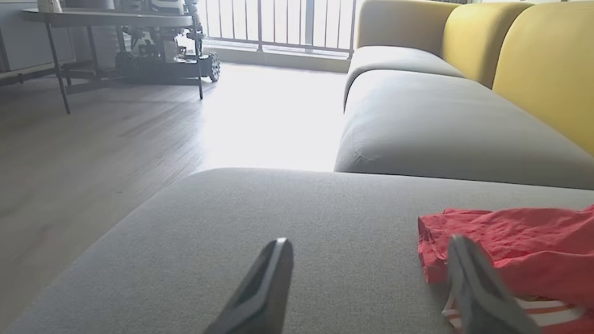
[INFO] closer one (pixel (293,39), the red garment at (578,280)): the red garment at (578,280)
